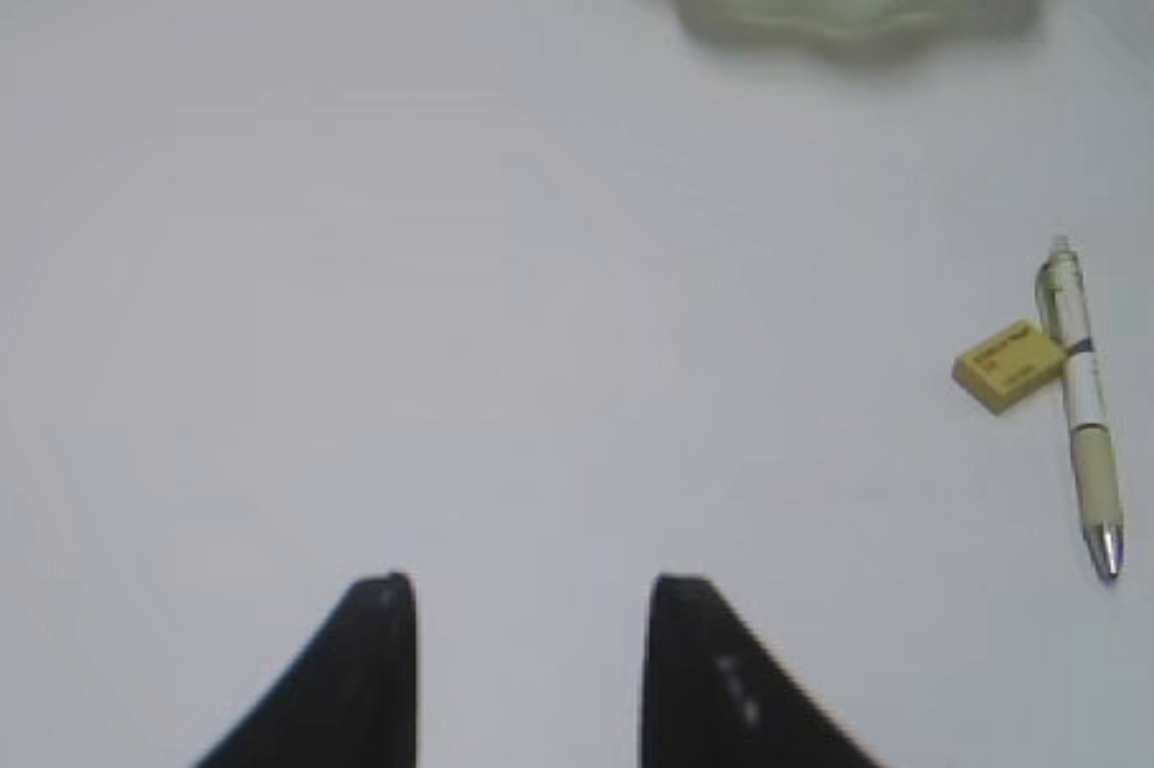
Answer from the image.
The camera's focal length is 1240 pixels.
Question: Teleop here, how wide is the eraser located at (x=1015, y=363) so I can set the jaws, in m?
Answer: 0.023

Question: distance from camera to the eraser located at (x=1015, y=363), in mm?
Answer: 429

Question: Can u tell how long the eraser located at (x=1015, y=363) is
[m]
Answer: 0.033

